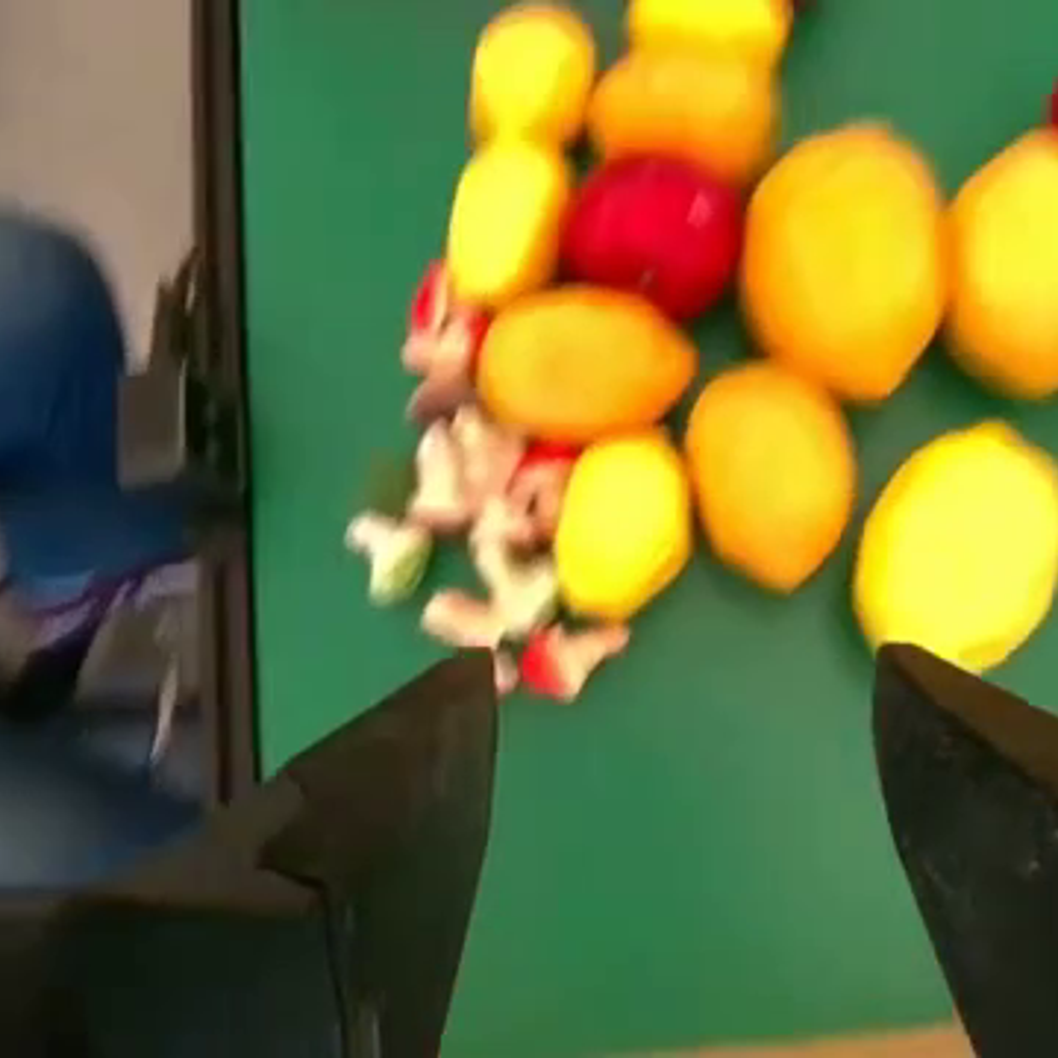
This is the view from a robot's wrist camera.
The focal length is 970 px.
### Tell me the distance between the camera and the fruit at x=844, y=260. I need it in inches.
13.4 inches

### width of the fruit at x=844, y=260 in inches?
2.8 inches

